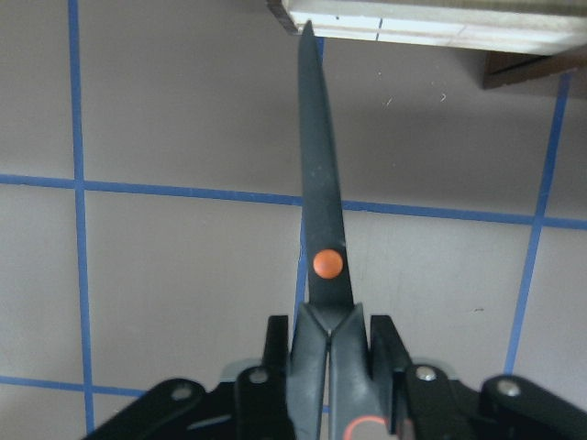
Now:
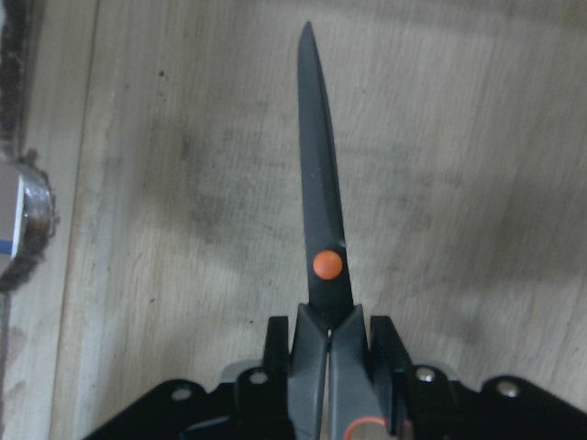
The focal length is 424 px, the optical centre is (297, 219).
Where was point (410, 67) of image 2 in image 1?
out of view
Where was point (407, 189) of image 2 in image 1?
out of view
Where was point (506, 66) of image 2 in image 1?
out of view
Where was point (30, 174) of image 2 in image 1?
out of view
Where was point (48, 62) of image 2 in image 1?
out of view
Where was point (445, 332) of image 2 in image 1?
out of view
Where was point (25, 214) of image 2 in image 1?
out of view
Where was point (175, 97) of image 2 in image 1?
out of view
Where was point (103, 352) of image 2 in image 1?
out of view
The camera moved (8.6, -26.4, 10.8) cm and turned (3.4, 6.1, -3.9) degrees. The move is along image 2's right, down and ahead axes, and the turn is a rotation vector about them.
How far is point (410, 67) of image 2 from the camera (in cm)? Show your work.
Same point in image 1: out of view, so can't triangulate
Depth: about 17.1 cm
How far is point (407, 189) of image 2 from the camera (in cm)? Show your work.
Same point in image 1: out of view, so can't triangulate
Depth: about 17.7 cm
